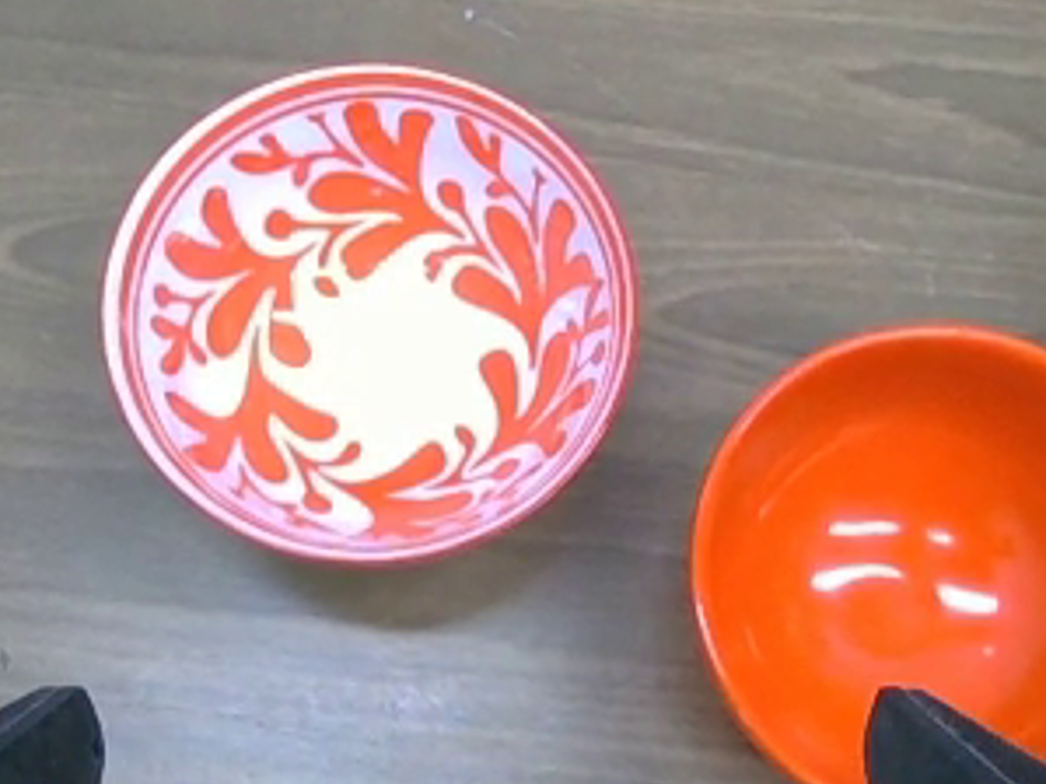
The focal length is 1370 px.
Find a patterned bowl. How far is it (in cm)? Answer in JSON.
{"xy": [369, 309], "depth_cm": 33.8}
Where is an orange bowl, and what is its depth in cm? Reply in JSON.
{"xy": [942, 516], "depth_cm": 32.1}
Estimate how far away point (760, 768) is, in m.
0.334
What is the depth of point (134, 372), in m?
0.293
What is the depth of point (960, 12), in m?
0.384
